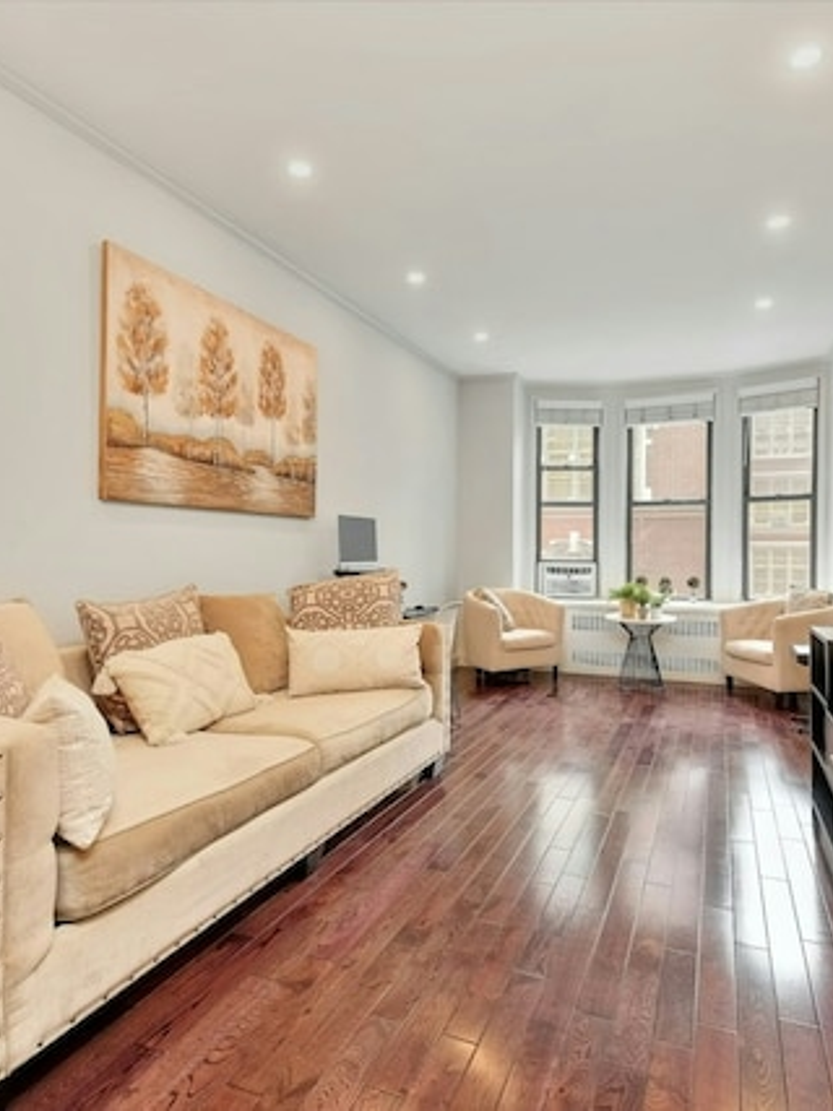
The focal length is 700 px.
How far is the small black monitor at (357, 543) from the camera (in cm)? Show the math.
Opposite edges: (357, 515), (357, 572)
Physical size ~ 36.8 cm
Apparent size = 572 - 515 = 57 px
Distance from the camera = focal length * physical size / apparent size = 700 * 36.8 / 57 = 451.9 cm
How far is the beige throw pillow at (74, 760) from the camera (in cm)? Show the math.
Opposite edges: (49, 677), (96, 841)
Physical size ~ 38.9 cm
Apparent size = sqrt((96 - 49)**2 + (841 - 677)**2) = 171 px
Distance from the camera = focal length * physical size / apparent size = 700 * 38.9 / 171 = 159.2 cm
